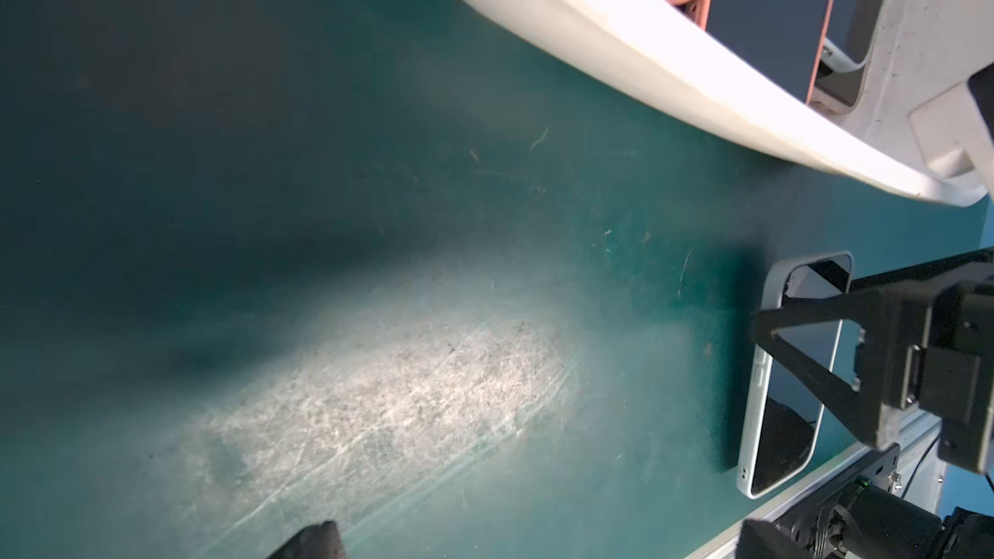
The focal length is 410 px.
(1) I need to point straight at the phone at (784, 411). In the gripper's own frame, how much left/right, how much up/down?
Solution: Right 15.9 cm, down 9.7 cm.
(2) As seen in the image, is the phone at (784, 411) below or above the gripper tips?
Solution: Above.
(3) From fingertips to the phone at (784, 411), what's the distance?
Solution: Approximately 23.6 cm.
